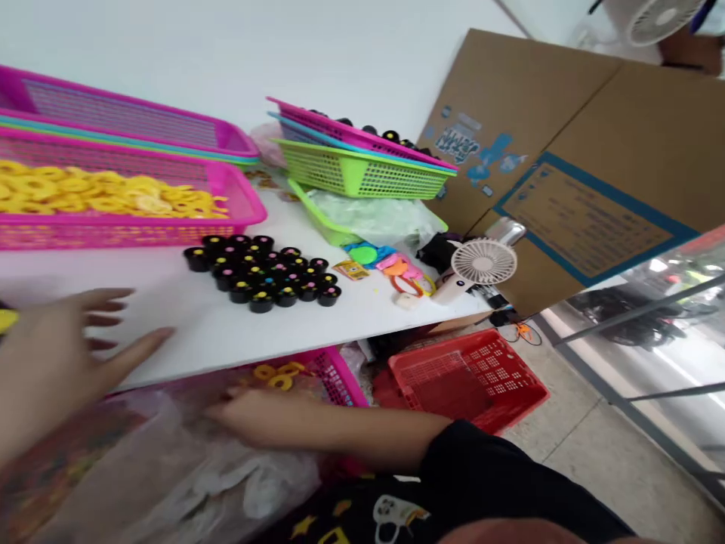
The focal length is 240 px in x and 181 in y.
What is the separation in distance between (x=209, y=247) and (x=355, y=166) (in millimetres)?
278

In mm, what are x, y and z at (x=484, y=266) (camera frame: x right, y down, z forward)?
(203, -11, 364)

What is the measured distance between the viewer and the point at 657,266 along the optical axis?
15.066ft

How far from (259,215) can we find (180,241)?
118 millimetres

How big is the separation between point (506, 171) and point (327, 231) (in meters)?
0.446

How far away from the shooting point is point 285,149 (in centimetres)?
49.6

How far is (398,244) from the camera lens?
21.45 inches

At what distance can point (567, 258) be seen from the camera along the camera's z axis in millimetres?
398

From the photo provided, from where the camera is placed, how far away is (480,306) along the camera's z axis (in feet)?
1.677

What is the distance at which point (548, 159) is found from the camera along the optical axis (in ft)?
1.335

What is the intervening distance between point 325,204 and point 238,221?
14.9 cm

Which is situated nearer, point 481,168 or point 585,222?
point 585,222

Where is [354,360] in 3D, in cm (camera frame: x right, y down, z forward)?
(-2.0, 43.3, 91.8)

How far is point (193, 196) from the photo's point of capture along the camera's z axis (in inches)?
20.60

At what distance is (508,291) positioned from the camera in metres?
0.574

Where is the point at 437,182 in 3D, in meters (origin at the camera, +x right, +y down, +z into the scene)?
(0.177, -0.274, 0.535)

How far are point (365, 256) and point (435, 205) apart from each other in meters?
0.435

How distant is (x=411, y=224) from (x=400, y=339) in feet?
2.634

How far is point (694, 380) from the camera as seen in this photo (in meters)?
2.123
